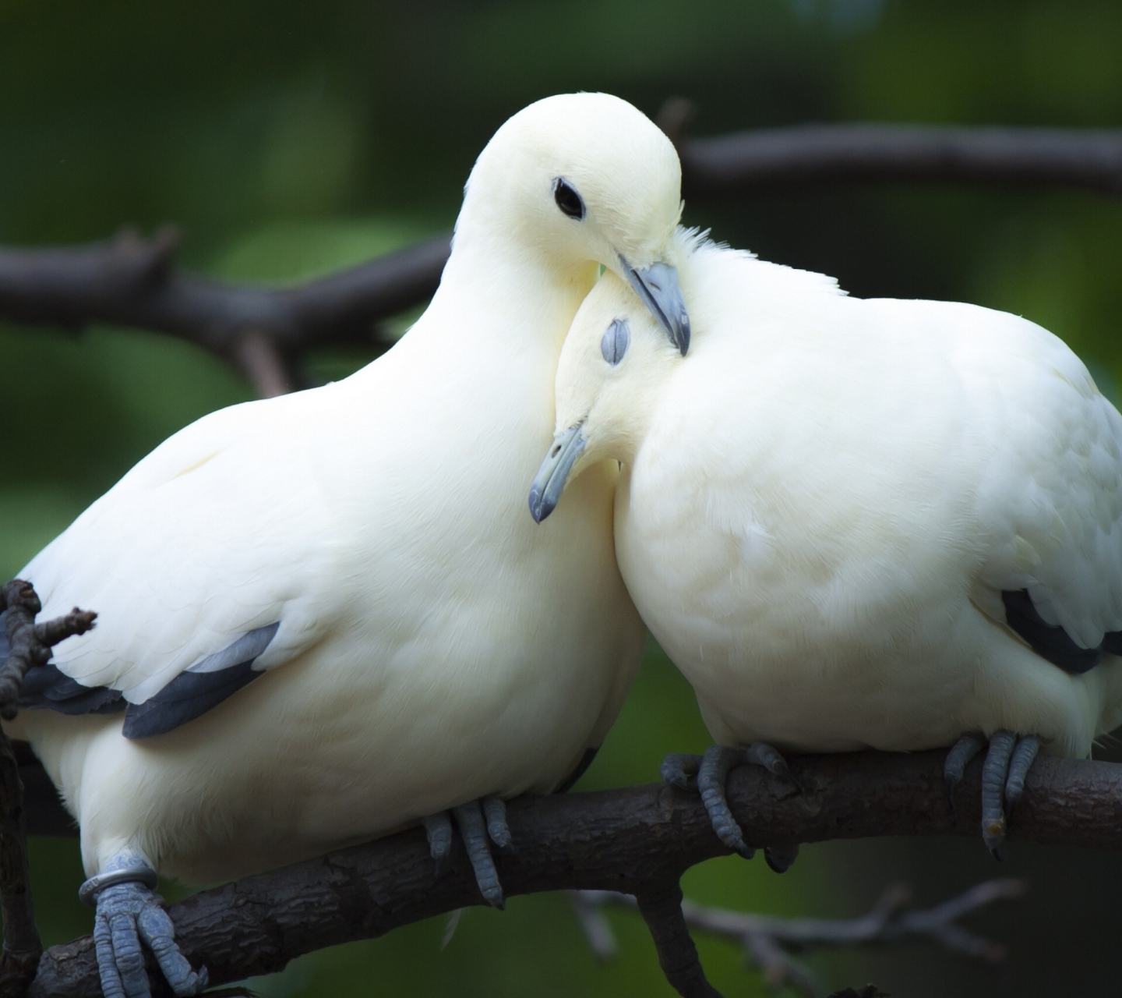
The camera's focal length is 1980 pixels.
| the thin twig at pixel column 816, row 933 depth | 54.7 cm |
